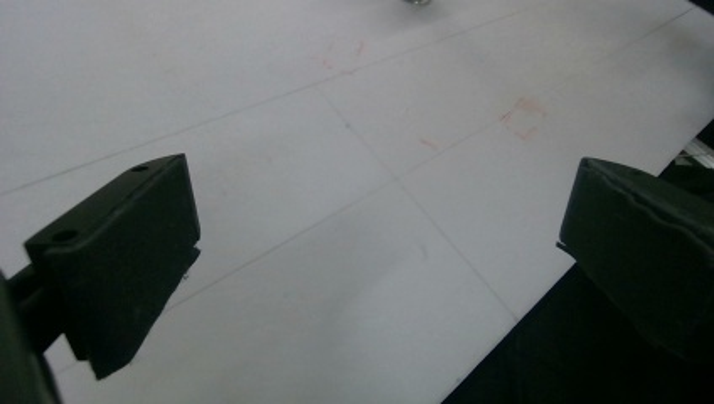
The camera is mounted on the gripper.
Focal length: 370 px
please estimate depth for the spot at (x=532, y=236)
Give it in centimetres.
About 23.5 centimeters.

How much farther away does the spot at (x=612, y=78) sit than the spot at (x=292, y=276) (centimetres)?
About 16.7 centimeters.

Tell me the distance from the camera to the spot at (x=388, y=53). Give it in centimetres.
About 29.6 centimeters.

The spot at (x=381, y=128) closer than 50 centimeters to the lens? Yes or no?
Yes.

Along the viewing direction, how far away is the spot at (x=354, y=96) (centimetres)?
About 26.2 centimeters.

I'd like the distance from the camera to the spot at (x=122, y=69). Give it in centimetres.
About 23.0 centimeters.

